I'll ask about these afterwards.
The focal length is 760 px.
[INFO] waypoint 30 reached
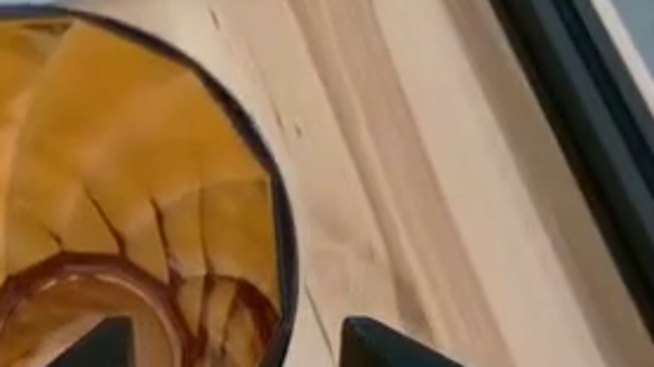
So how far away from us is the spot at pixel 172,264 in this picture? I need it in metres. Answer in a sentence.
Relative to the camera, the spot at pixel 172,264 sits at a depth of 0.134 m.
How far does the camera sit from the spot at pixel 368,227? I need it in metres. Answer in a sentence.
The spot at pixel 368,227 appears at a camera distance of 0.245 m.
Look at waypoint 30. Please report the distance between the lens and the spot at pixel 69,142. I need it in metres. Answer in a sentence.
The distance from the camera to the spot at pixel 69,142 is 0.131 m.
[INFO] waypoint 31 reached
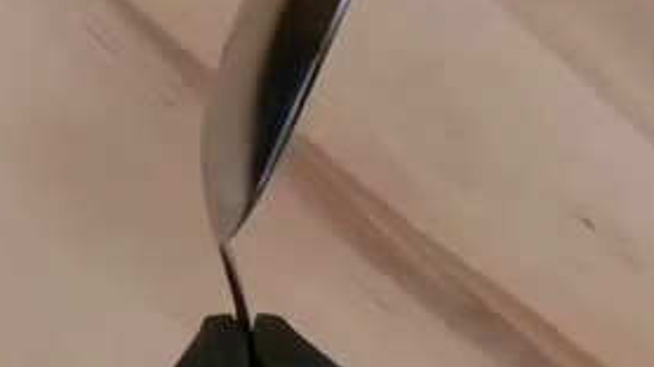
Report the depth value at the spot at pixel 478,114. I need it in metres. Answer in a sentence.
The distance between the lens and the spot at pixel 478,114 is 0.167 m.
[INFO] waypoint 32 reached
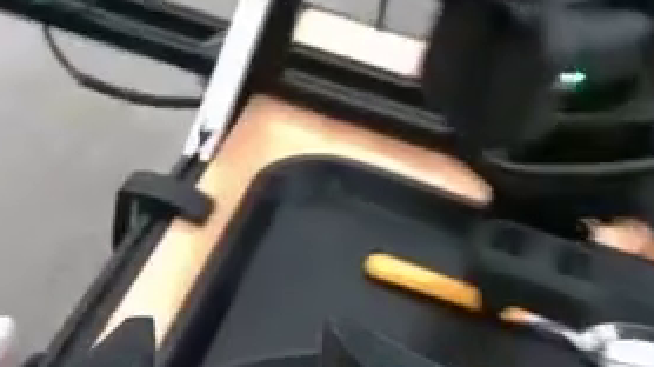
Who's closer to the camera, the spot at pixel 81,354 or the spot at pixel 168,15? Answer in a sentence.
Looking at the spot at pixel 81,354 and the spot at pixel 168,15, the camera sits closer to the spot at pixel 81,354.
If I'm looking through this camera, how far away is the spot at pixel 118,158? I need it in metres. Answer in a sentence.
From where the picture was taken, the spot at pixel 118,158 is about 1.822 m away.
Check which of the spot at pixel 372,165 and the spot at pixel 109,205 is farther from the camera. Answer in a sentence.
In this photo, of the spot at pixel 372,165 and the spot at pixel 109,205, the more distant one is the spot at pixel 109,205.
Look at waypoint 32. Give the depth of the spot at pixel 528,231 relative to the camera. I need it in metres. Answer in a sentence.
As far as I can tell, the spot at pixel 528,231 is 0.451 m from the camera.
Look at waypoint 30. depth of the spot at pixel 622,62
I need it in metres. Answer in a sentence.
The spot at pixel 622,62 is at a depth of 0.268 m.
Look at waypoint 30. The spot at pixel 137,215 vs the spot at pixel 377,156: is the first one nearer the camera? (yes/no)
yes
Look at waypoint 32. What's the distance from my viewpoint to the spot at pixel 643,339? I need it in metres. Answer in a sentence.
The picture puts the spot at pixel 643,339 at a depth of 0.503 m.
